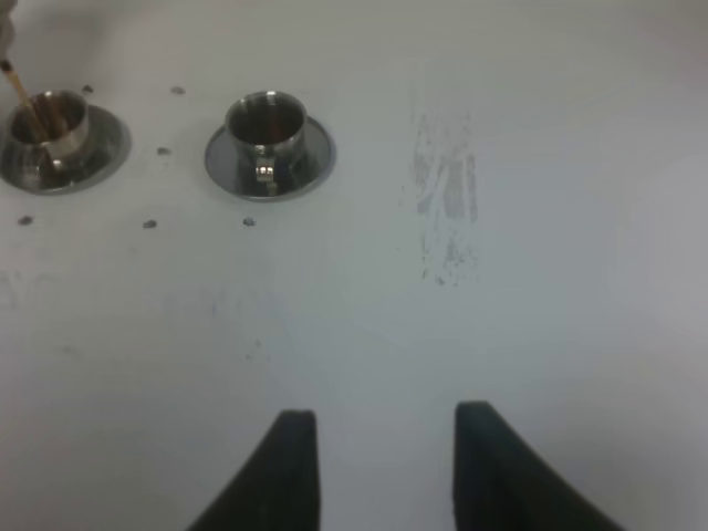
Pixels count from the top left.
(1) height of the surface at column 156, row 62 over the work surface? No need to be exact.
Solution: approximately 0 mm
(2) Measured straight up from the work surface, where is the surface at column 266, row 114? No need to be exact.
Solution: approximately 30 mm
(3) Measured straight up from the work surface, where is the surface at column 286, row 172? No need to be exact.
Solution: approximately 15 mm
